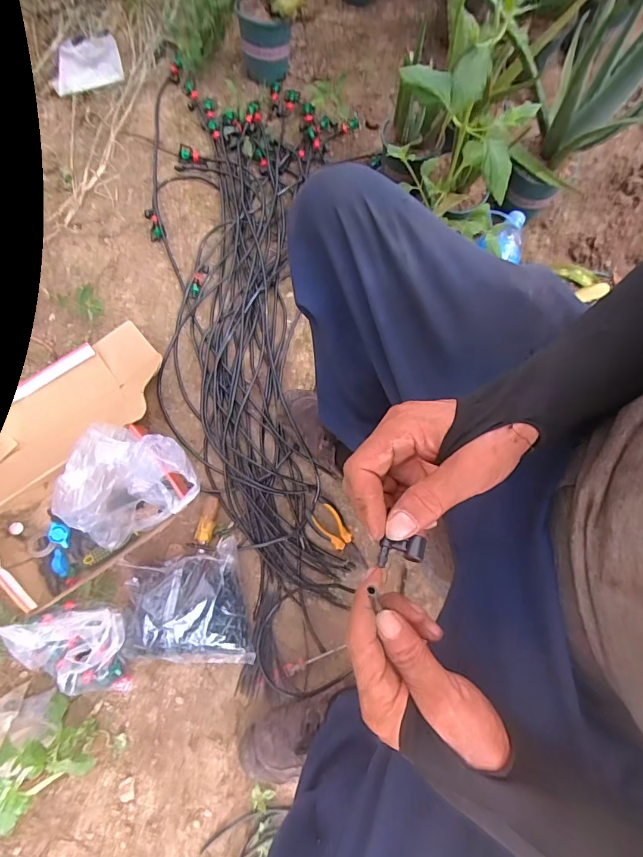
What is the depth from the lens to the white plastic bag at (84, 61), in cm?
99.9
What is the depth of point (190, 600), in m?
0.665
